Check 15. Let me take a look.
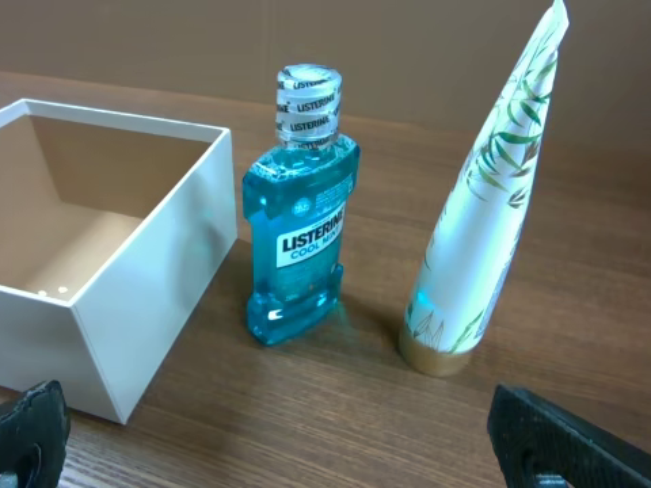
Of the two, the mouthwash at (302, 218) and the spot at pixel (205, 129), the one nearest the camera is the mouthwash at (302, 218).
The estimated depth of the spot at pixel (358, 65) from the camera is 57.4 cm.
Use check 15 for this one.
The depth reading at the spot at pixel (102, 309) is 20.0 cm.
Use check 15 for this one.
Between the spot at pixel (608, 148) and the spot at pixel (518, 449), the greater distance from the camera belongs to the spot at pixel (608, 148).
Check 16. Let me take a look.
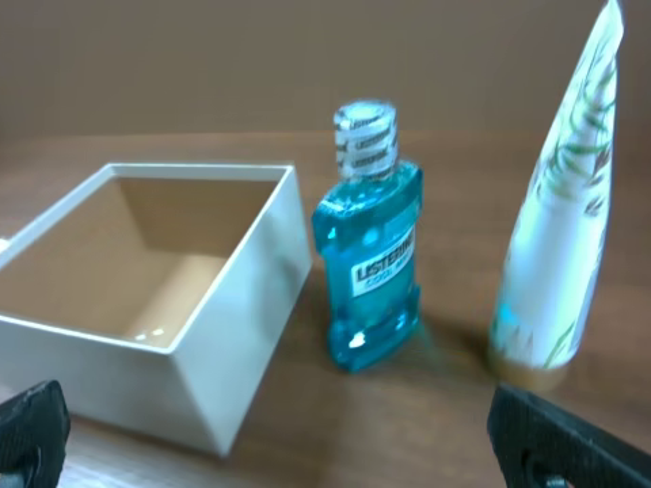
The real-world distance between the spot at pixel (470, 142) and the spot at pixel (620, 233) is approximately 21.6 cm.
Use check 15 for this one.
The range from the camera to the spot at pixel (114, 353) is 21.7 cm.
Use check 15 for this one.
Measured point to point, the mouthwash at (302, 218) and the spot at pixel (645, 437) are 24.1 cm apart.
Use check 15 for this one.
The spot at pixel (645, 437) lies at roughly 27.4 cm from the camera.
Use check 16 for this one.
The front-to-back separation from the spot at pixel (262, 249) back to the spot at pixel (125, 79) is 39.7 cm.
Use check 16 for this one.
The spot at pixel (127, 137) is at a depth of 73.7 cm.
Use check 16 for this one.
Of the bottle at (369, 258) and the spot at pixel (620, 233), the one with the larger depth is the spot at pixel (620, 233).
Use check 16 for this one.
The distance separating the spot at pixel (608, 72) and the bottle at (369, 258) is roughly 13.8 cm.
